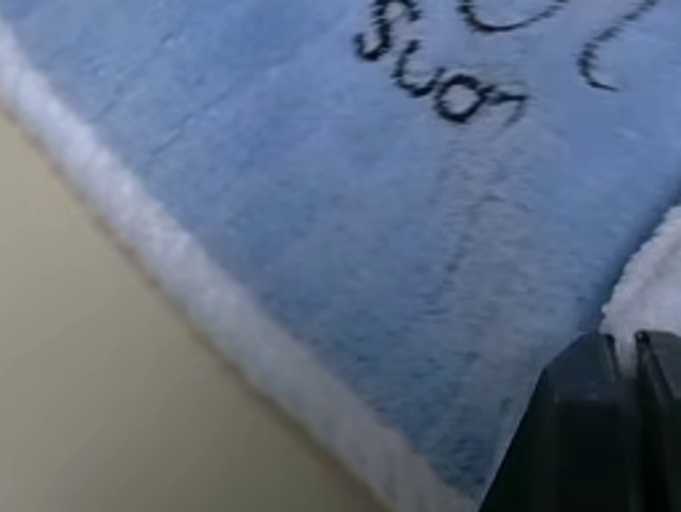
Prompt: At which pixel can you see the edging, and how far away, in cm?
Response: (x=679, y=263), 13.4 cm

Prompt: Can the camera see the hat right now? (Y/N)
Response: N

